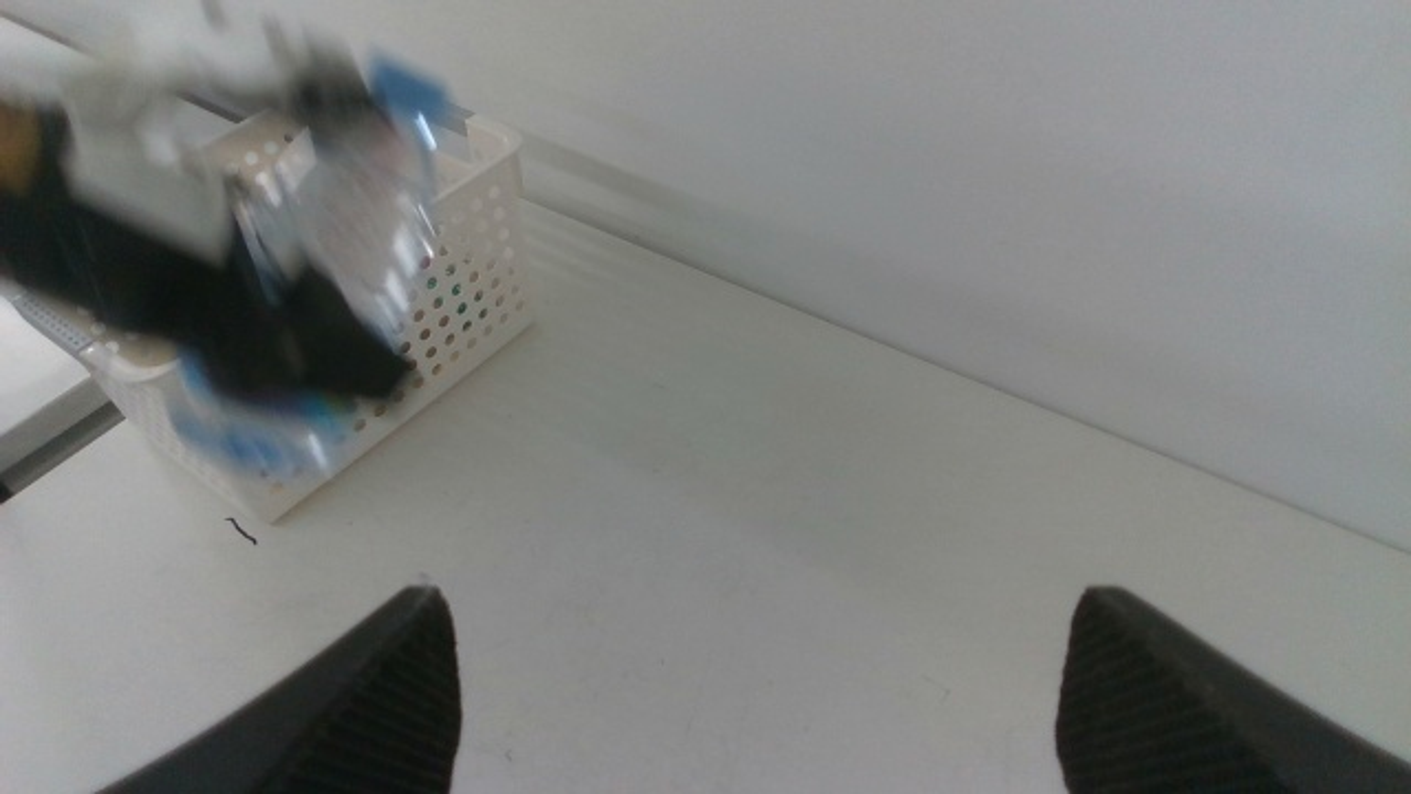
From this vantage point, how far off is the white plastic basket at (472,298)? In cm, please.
About 65.5 cm

